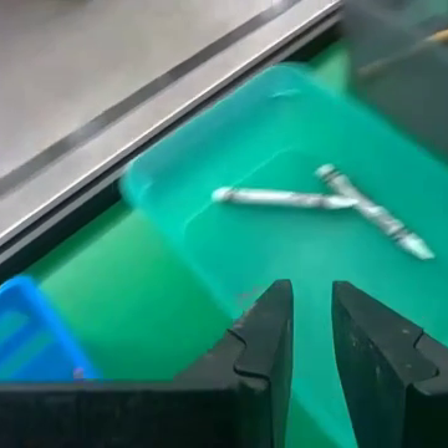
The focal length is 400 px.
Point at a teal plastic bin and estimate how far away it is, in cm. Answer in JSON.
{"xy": [281, 128], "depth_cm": 27.7}
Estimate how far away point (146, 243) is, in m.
0.273
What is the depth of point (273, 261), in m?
0.255
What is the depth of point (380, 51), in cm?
25.9
